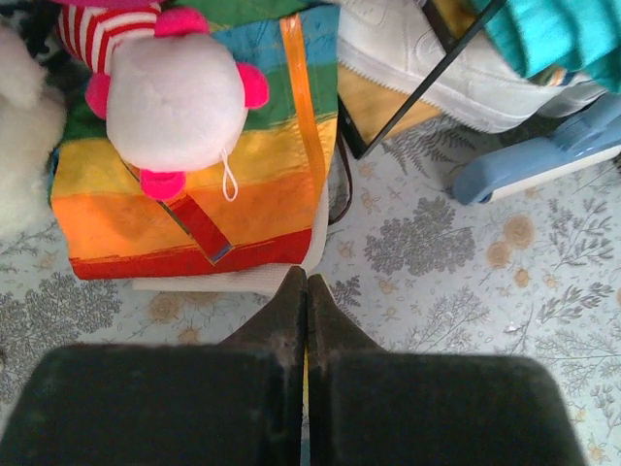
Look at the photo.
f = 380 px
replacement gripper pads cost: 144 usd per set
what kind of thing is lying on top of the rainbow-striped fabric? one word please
toy
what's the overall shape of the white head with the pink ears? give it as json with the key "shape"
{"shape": "round"}
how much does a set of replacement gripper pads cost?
a set costs 144 usd.
Distance from the rainbow-striped bag at (195,204) to the plush toy at (176,97)? In cm, please. Just the number.
9.5
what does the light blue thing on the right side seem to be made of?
it looks like it's made of plastic.
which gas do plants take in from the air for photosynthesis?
carbon dioxide
